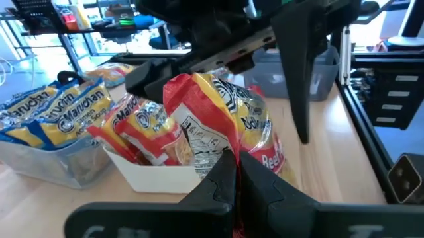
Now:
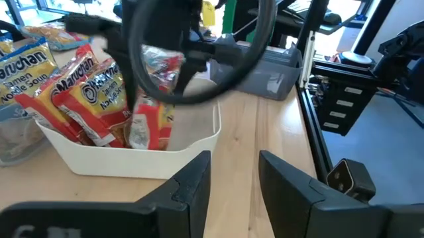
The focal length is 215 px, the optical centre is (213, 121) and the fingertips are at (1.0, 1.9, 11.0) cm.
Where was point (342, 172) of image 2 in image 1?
[405, 168]
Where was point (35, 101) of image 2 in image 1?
[101, 130]
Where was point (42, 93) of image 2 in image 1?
[106, 123]
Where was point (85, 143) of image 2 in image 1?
[141, 164]
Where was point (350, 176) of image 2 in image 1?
[416, 172]
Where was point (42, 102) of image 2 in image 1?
[106, 130]
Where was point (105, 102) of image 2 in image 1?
[156, 125]
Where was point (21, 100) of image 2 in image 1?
[91, 130]
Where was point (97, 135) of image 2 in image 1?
[153, 156]
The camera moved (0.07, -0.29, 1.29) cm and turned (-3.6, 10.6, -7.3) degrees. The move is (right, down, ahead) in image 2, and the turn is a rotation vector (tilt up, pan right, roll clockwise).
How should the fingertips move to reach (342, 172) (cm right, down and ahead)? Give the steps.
Same point in image 1: (405, 168)
Lens distortion: small
Without the rotation = (405, 168) rotated by (3.6, -10.6, 7.3) degrees = (336, 167)
Parallax in x = 336 - 342 = -6 px, too small to triangulate
Estimated depth ≈ 26.6 cm
Right of the camera = (x - centre x) * depth / focal length = (342 - 213) * 26.6 / 215 = 16.0 cm
Down from the camera = (y - centre y) * depth / focal length = (172 - 121) * 26.6 / 215 = 6.3 cm
Offset = (right, down, depth) - fingertips = (16.0, 6.3, 26.6) - (1.0, 1.9, 11.0) = (15.0, 4.4, 15.6) cm
If I closed now, would that point be between the fingertips? no
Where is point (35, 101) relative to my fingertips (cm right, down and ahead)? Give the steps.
Same point in image 1: (101, 130)
Lens distortion: small, but there's too little parallax to triangulate reliably
Estimated depth ≈ 19.7 cm
Right of the camera ≈ -16.6 cm
Down from the camera ≈ -1.8 cm
Offset = (right, down, depth) - fingertips = (-16.6, -1.8, 19.7) - (1.0, 1.9, 11.0) = (-17.6, -3.7, 8.7) cm
If I closed now, would that point be between the fingertips? no
